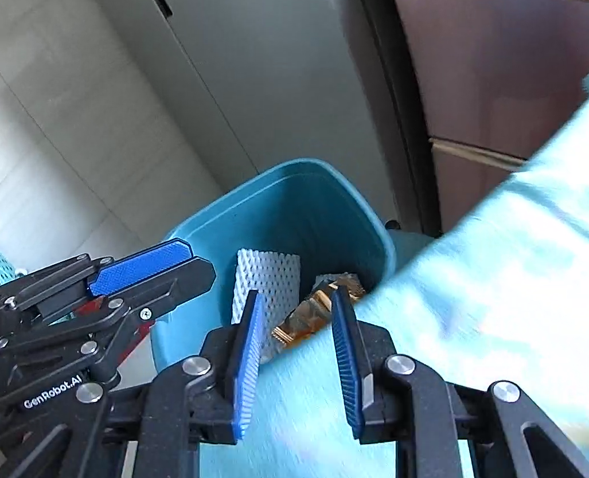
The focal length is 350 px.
I need the actual distance from the spot at pixel x=67, y=176 to the spot at pixel x=438, y=440, not the on-screen one. -> 1.290m
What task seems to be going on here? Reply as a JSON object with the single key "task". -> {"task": "putting rubbish into a bin beside a table"}
Quick one: depth of the spot at pixel x=277, y=74? -> 0.639m
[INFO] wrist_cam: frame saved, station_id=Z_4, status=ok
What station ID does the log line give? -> Z_4
What's the as-the-crow-flies distance from the teal-clothed desk @ x=579, y=276 to the spot at pixel x=295, y=360? -> 0.137m
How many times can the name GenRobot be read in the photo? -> The name GenRobot can be read once.
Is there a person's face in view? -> No, there isn't one.
In this picture, how far from the camera is the teal-clothed desk @ x=579, y=276? -> 0.118m
